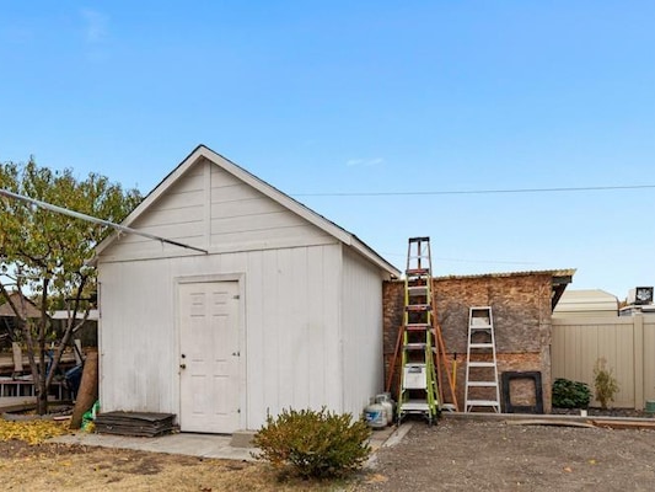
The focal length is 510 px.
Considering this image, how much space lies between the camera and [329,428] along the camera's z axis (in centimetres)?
493

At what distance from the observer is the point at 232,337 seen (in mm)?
7334

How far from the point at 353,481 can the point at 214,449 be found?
7.69ft

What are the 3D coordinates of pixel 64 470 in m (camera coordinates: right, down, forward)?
(-2.93, 2.50, 5.78)

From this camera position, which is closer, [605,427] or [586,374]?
[605,427]

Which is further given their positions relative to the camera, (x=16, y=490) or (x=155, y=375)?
(x=155, y=375)

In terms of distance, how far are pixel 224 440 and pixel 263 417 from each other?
2.07ft

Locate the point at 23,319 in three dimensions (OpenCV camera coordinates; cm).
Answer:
(-559, 135, 957)

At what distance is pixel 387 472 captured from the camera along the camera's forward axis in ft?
17.3

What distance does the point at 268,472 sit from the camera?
17.7 feet

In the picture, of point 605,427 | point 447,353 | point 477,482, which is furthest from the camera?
point 447,353

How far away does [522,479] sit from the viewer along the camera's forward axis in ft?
16.4

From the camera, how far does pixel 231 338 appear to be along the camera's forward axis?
7.34 metres

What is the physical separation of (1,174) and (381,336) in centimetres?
725

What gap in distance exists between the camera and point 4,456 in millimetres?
6458

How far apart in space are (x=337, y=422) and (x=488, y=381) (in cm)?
451

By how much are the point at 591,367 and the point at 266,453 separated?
7.04 m

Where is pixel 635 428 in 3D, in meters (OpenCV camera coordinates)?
(4.45, 2.63, 7.29)

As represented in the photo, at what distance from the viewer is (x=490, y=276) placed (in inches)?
345

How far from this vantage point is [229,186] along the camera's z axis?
7527 millimetres

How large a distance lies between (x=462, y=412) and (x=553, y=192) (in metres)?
9.99

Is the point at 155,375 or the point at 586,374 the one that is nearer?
the point at 155,375

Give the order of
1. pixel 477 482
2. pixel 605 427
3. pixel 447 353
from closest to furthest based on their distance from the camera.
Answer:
pixel 477 482 → pixel 605 427 → pixel 447 353
